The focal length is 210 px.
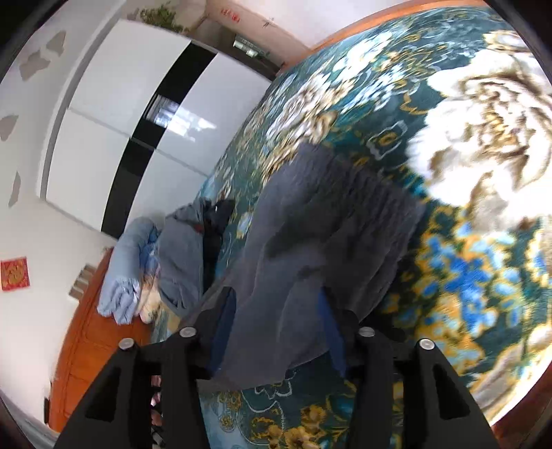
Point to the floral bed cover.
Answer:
(465,269)

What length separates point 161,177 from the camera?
166.7cm

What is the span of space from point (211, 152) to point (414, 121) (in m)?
1.810

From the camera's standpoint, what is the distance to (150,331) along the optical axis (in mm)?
1175

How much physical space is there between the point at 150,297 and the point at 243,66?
6.341 ft

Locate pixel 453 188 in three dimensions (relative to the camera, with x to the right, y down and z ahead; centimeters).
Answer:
(13.4, -3.6, 11.3)

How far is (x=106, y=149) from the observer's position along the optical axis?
4.434ft

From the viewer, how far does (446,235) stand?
11.3 centimetres

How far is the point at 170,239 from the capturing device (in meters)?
0.512

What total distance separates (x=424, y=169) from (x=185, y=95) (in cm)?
190.0

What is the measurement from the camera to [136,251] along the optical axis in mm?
1133

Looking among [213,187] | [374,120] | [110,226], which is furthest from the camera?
[110,226]

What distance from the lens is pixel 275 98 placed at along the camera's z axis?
83.5 centimetres

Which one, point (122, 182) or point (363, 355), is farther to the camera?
point (122, 182)

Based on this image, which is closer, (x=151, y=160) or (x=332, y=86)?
(x=332, y=86)

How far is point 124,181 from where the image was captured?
61.39 inches

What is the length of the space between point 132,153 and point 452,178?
6.839 ft

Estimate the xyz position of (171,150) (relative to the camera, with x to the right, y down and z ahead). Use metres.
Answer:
(-0.905, -0.756, 1.587)
